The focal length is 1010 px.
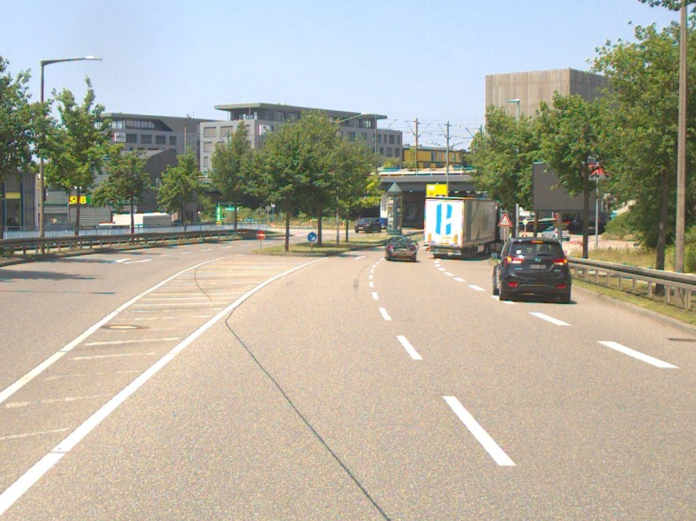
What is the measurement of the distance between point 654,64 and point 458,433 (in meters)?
19.9

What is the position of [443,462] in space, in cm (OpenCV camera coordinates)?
(66, 133, 709)

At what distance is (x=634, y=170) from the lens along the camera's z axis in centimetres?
2947

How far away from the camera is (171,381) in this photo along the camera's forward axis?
34.2 ft

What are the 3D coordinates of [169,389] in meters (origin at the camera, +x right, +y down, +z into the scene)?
(-1.78, 1.23, 9.99)

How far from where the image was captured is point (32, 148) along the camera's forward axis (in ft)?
134

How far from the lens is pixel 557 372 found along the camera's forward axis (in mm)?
11980

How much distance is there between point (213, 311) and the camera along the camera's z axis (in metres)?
19.9

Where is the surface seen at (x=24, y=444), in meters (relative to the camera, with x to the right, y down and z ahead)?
(-2.35, 1.28, 7.27)

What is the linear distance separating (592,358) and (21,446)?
8434 mm

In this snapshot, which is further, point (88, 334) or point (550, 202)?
point (550, 202)

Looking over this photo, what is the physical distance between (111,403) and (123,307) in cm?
1112

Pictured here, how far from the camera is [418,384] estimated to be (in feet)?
35.3

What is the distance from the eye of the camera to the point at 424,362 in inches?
499

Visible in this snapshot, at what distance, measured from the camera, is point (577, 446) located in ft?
24.9

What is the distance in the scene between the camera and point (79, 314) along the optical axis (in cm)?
1823

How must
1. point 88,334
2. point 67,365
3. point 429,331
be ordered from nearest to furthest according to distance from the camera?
point 67,365 → point 88,334 → point 429,331

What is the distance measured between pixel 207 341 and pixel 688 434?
7.79m

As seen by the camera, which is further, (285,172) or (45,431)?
(285,172)

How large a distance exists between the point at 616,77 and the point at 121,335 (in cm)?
1726

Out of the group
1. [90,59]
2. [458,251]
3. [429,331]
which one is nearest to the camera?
[429,331]

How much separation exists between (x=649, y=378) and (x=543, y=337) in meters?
4.51
